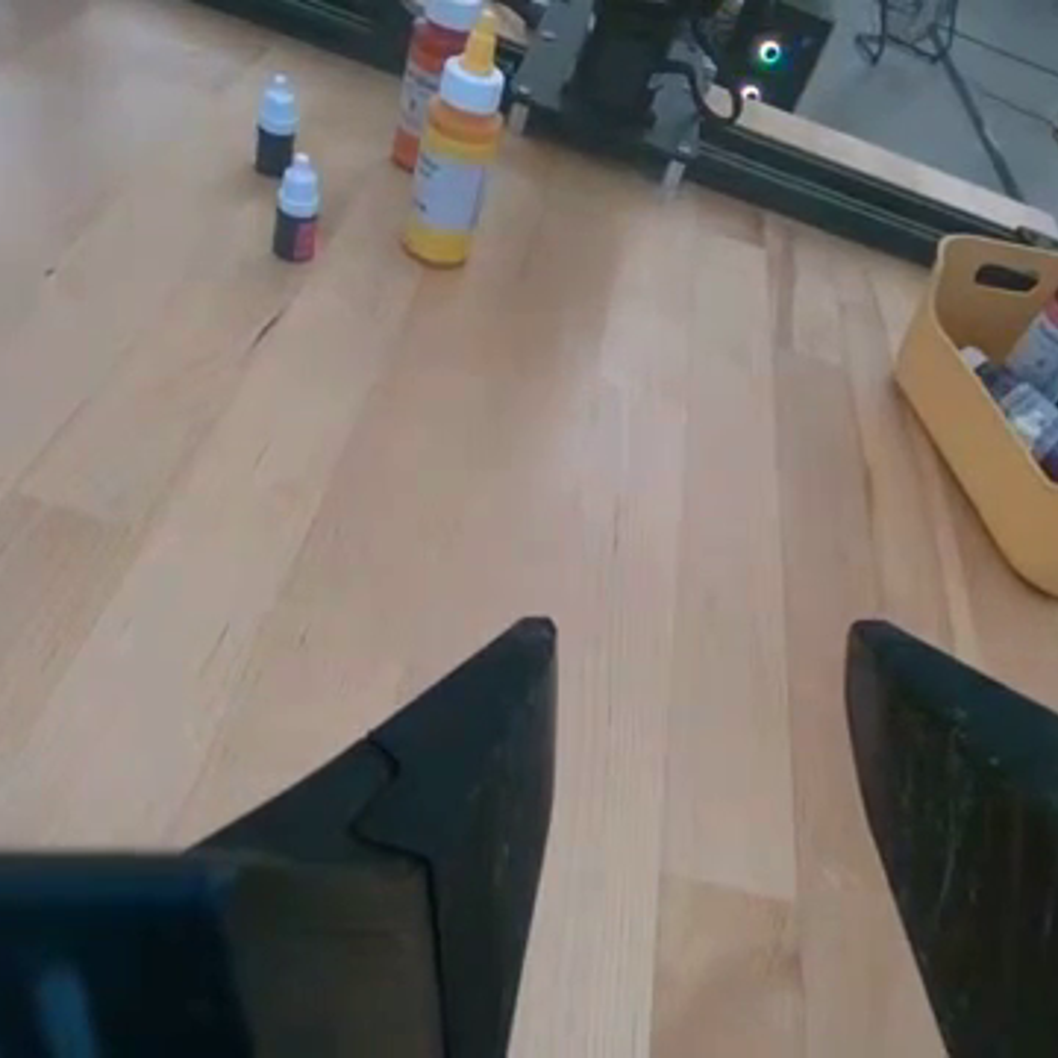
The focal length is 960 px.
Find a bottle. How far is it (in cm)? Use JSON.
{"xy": [465, 113], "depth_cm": 41.7}
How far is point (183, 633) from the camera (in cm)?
29.3
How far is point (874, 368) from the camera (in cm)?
53.4
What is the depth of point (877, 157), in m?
0.747
